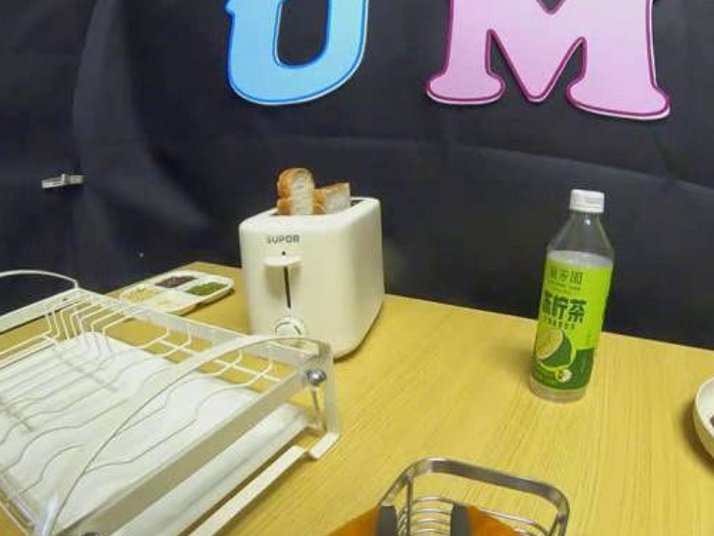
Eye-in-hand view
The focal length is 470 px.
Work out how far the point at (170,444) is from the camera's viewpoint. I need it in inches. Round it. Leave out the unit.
13
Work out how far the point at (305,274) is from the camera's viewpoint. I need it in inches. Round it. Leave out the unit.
18
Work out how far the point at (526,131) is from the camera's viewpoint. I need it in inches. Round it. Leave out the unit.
23
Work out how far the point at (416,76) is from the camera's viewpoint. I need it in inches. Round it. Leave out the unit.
25
